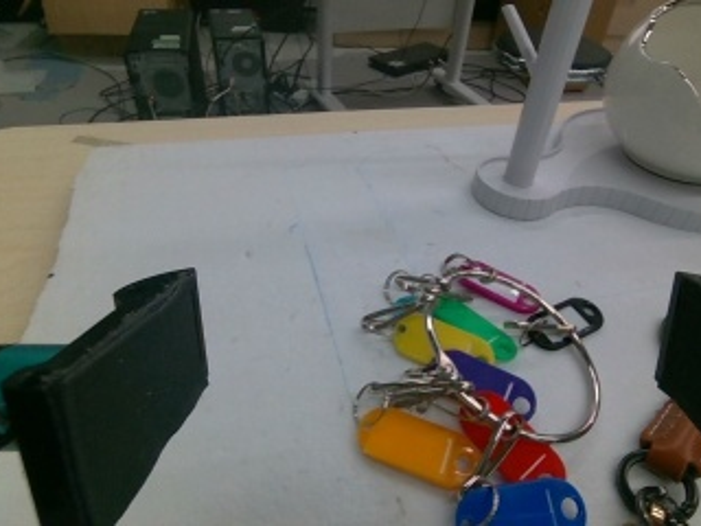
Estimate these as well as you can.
The distance from the camera to the yellow tag located at [417, 446] is 18.2 cm.
The distance from the camera to the orange tag located at [682, 452] is 18.1 cm.
Taking its longest dimension, the yellow tag located at [417, 446] measures about 4.7 cm.
